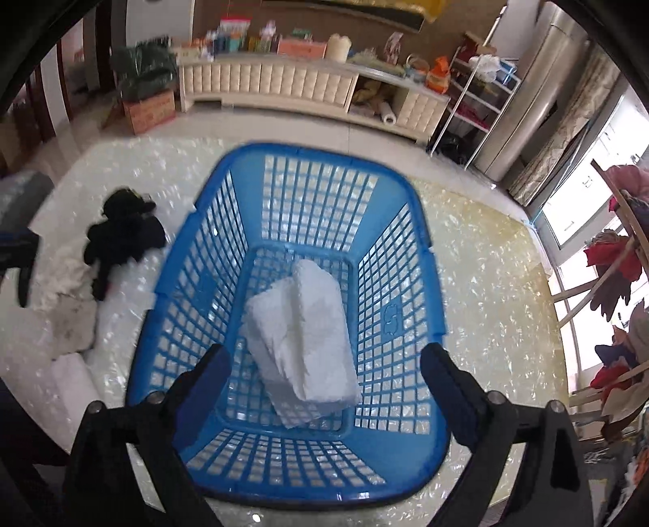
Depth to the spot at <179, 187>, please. 328 mm
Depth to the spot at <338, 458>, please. 160 mm
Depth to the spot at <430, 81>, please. 1037 mm
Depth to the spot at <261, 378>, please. 219 mm
